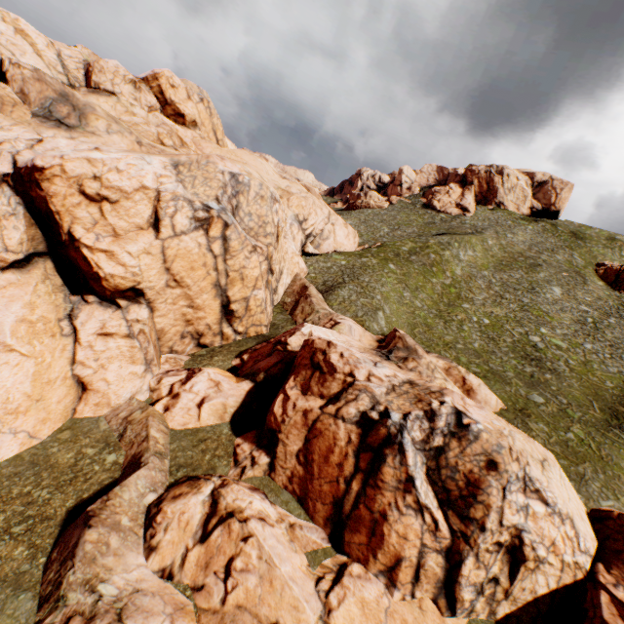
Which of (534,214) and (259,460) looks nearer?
(259,460)

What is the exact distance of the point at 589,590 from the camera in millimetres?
12922

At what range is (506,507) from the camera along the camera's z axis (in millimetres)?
13578

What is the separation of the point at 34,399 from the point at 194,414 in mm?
8394

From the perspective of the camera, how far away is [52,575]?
11477 mm

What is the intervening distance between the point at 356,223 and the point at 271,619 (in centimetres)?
7105

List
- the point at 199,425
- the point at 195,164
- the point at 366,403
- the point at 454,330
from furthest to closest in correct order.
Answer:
the point at 454,330, the point at 195,164, the point at 199,425, the point at 366,403

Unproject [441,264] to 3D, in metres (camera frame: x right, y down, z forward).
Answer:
(20.61, -7.54, 49.78)

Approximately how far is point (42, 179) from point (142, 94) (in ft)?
90.0

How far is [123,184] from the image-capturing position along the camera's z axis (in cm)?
2017

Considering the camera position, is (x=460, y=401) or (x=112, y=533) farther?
(x=460, y=401)

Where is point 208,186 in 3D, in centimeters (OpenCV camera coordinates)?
(-807, -974, 2425)

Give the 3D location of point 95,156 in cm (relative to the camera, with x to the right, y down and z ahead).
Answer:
(-1306, -936, 1878)

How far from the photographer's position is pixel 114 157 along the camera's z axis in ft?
64.5

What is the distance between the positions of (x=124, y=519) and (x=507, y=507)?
16.5 m

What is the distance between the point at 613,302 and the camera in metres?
49.3

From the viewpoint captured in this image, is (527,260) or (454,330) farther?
(527,260)

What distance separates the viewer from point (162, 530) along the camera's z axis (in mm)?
13219

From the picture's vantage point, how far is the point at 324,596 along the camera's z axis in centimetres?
1248

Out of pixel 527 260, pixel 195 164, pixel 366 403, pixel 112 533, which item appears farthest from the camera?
pixel 527 260

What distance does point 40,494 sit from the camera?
14273 mm

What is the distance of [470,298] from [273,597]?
43.9 metres

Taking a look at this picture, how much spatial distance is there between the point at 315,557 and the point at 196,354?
17.8 m
